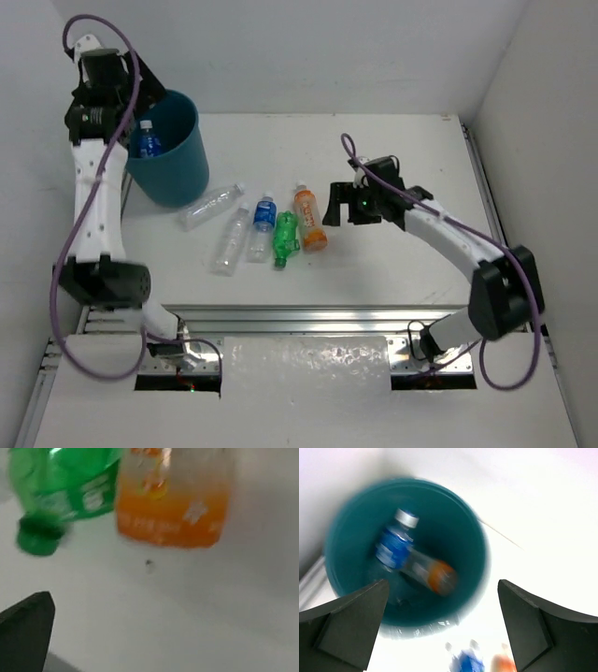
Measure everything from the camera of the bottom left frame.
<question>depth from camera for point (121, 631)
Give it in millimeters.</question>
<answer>It's 335 millimeters away.</answer>
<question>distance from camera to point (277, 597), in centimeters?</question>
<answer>26.9 centimeters or so.</answer>
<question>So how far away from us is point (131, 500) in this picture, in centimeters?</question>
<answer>The depth is 22.9 centimeters.</answer>
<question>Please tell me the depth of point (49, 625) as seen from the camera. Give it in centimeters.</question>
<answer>Looks like 15.5 centimeters.</answer>
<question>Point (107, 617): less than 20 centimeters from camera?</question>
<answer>No.</answer>
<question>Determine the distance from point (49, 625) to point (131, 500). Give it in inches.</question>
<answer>Best guess: 3.8 inches.</answer>
